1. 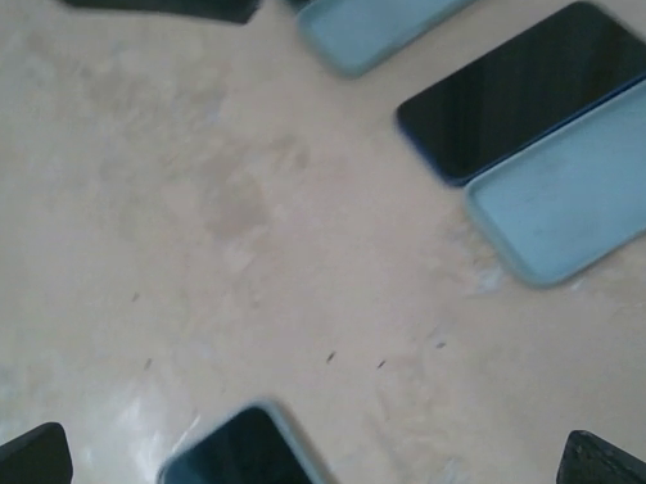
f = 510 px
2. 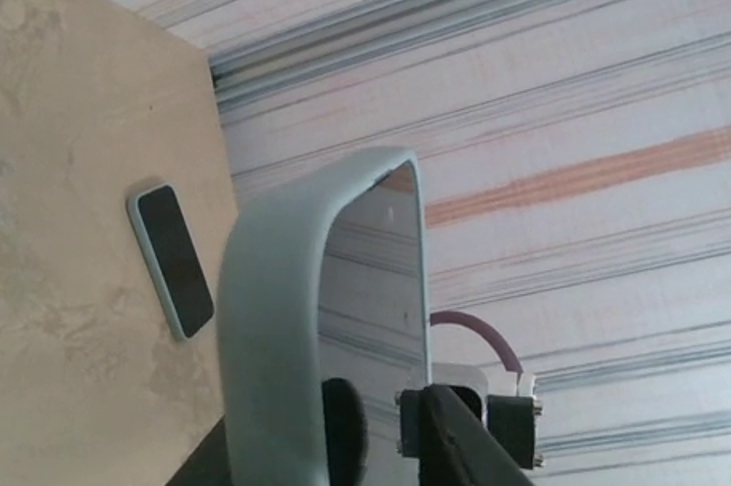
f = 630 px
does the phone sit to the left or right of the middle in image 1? right
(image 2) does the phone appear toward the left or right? left
